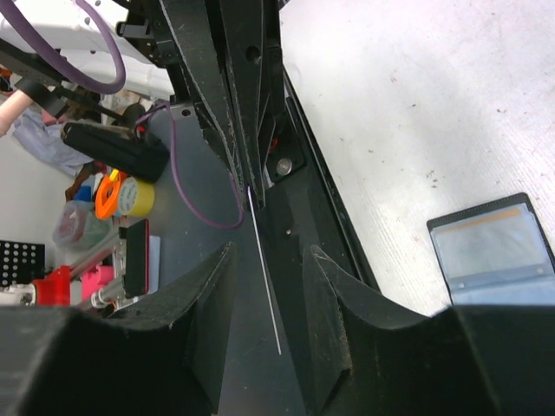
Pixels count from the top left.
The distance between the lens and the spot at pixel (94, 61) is 17 inches.
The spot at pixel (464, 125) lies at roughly 16 inches from the camera.
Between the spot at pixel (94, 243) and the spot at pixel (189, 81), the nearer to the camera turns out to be the spot at pixel (189, 81).
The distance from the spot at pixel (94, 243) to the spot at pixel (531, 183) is 98 inches.
